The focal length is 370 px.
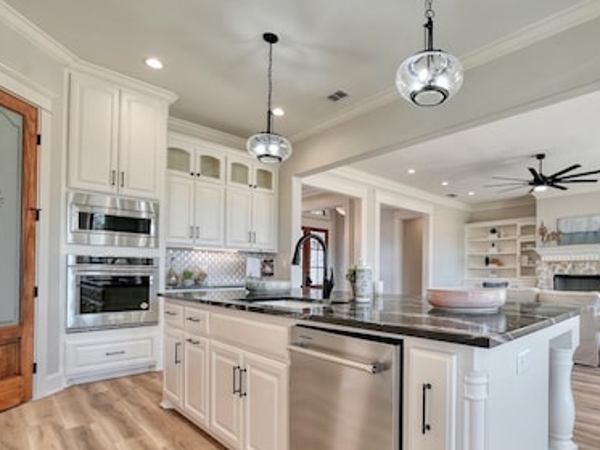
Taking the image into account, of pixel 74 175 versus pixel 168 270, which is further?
pixel 168 270

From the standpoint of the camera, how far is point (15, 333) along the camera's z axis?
133 inches

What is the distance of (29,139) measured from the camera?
3.64 meters

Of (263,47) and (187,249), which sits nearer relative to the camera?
(263,47)

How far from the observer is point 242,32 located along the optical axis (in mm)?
3276

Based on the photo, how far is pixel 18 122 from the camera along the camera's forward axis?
359cm

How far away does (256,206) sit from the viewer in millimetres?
5337

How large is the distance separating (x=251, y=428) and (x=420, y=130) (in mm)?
2851

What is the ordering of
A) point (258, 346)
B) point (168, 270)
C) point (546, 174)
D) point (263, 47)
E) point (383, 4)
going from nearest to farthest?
point (258, 346) → point (383, 4) → point (263, 47) → point (168, 270) → point (546, 174)

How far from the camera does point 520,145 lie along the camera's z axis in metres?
4.92

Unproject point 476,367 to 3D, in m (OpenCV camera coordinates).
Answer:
(0.51, 0.41, 0.95)

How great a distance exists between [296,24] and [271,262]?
3.28 meters

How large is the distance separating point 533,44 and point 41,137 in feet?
13.2

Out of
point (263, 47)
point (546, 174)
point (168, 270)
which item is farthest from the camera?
point (546, 174)

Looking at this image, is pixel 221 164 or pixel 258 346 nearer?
pixel 258 346

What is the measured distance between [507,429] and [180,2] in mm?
3297

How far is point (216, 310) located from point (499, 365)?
1738mm

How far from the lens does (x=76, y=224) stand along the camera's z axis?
3886 mm

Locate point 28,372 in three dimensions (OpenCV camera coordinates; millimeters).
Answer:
(-2116, 1228, 3418)

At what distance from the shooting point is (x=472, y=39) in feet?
9.40

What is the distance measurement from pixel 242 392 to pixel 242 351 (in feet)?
0.73

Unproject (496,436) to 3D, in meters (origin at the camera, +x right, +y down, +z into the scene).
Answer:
(0.61, 0.65, 0.98)

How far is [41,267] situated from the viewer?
11.9ft
